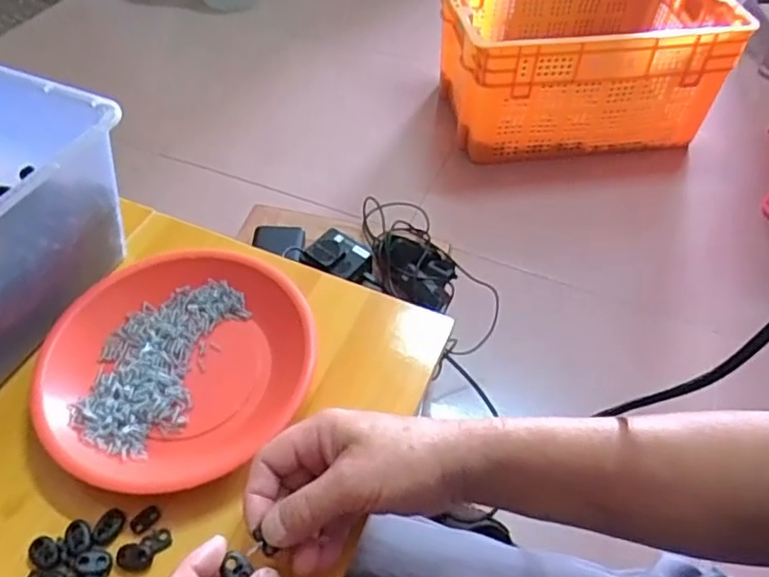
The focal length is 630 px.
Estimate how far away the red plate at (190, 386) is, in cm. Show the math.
Opposite edges: (34, 373), (312, 373)
Physical size ~ 20.4 cm
Size in pixels = 312 - 34 = 278 px
Depth = focal length * physical size / size in pixels = 630 * 20.4 / 278 = 46.2 cm
